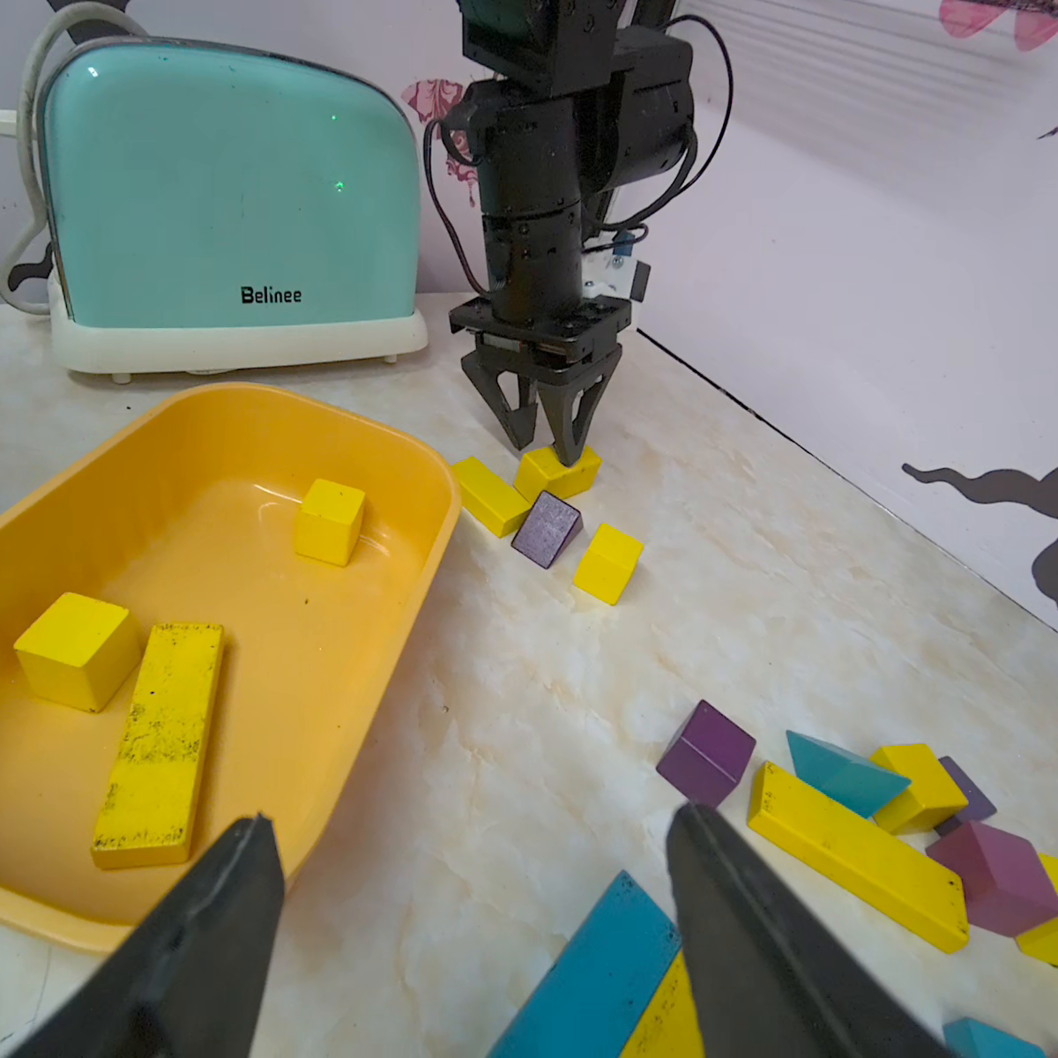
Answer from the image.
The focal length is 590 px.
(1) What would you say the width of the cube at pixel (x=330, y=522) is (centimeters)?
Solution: 3.4 centimeters
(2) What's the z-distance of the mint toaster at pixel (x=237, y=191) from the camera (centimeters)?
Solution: 38.7 centimeters
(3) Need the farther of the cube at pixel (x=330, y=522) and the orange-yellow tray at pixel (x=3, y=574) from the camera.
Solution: the cube
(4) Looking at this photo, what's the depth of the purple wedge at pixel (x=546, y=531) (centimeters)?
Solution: 37.9 centimeters
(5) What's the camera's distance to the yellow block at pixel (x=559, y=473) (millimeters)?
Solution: 406 millimeters
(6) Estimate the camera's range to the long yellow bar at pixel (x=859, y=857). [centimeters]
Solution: 26.5 centimeters
